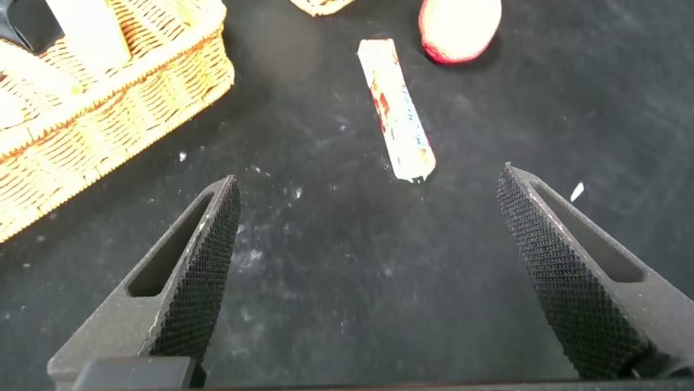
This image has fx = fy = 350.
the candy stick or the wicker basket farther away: candy stick
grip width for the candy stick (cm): 2.8
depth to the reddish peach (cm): 28.6
